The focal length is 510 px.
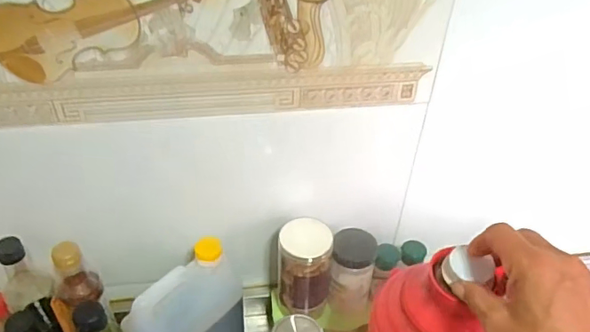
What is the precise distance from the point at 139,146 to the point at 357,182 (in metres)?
0.343

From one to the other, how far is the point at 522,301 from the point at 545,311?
0.016 meters

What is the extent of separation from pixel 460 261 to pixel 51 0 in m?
0.452

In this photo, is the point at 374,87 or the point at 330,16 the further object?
the point at 374,87

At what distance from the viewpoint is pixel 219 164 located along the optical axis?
815 mm

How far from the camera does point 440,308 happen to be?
449mm

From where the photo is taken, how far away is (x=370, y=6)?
1.782 ft

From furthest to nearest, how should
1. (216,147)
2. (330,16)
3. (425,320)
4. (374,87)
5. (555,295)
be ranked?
(216,147)
(374,87)
(330,16)
(425,320)
(555,295)

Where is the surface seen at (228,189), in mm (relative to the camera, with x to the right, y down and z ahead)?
(-108, 39, 822)

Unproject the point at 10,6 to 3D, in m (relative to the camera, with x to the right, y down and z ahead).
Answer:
(-0.275, -0.153, 0.495)

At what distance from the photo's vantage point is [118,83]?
56.8cm

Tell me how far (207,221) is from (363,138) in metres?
0.285

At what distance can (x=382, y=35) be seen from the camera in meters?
0.565

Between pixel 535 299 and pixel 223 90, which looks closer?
pixel 535 299

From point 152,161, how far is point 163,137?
4.2 cm

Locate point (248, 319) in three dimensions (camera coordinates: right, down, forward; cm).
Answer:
(-8.0, 26.0, 84.0)

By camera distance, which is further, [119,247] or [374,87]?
[119,247]

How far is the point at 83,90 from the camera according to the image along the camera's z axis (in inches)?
22.27

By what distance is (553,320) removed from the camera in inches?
13.28

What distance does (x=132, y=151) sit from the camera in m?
0.772

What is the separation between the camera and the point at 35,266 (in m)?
0.699

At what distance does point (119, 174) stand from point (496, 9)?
56.5cm

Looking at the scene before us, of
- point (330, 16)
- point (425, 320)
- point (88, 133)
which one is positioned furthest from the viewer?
point (88, 133)
